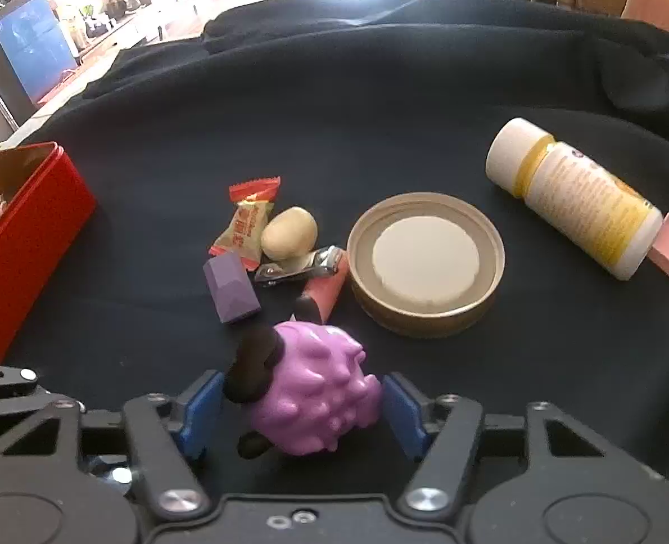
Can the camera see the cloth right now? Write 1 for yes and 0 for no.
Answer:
1
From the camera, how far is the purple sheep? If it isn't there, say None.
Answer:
0.124 m
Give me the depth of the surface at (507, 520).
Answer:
0.050 m
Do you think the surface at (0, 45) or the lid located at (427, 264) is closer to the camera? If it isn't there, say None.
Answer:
the lid located at (427, 264)
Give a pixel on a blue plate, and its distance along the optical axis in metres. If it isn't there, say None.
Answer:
None
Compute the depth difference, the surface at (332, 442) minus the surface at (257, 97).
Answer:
-0.184 m
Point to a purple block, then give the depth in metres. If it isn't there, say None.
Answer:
(233, 290), 0.209 m
